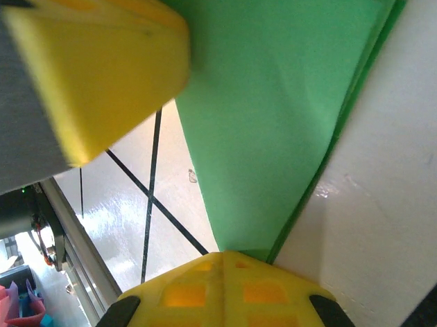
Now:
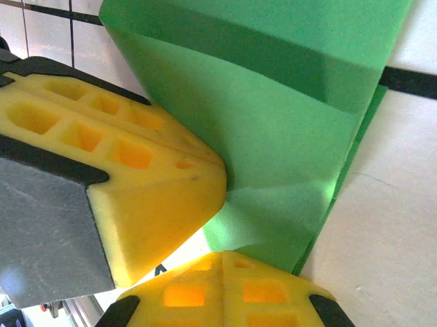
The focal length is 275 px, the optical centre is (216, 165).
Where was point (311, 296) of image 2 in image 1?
on the gripper
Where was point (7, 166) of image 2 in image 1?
out of view
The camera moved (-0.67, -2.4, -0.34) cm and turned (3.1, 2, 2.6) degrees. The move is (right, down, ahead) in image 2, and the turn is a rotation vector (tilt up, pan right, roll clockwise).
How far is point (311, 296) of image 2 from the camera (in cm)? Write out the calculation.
Same point in image 1: it moves with the camera, so can't triangulate
Depth by eye ~ 6.2 cm
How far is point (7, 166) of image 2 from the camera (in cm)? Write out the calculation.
Same point in image 1: out of view, so can't triangulate
Depth by eye ~ 5.1 cm
